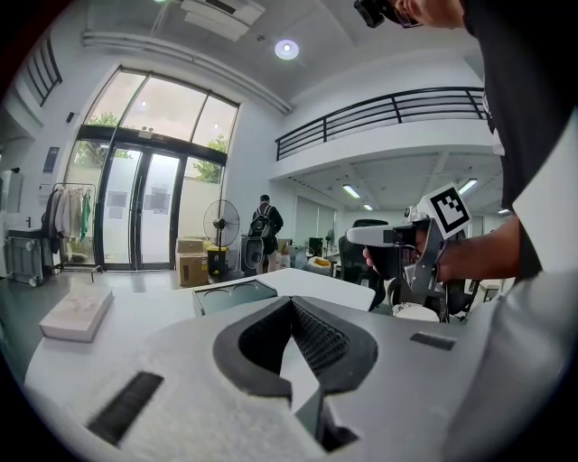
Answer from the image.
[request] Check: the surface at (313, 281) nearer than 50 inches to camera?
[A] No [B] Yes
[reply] [B] Yes
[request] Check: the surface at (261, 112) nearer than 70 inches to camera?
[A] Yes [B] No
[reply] [B] No
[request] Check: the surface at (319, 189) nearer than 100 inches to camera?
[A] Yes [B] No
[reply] [B] No
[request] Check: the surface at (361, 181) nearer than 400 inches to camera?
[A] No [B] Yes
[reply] [B] Yes
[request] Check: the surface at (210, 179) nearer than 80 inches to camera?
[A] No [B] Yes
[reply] [A] No
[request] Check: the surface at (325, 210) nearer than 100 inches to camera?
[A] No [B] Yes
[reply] [A] No
